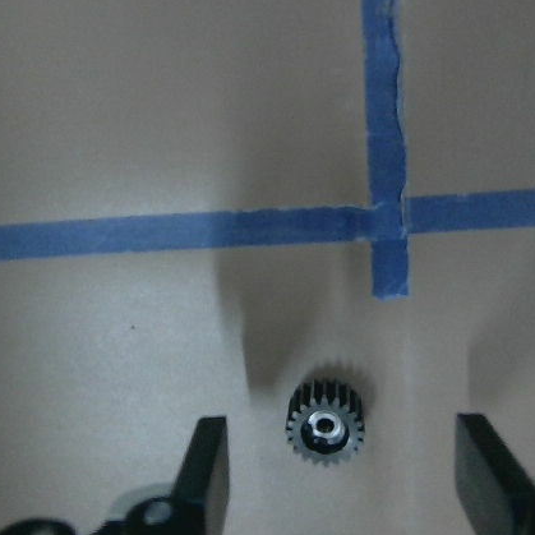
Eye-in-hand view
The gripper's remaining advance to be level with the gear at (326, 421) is 7 millimeters.
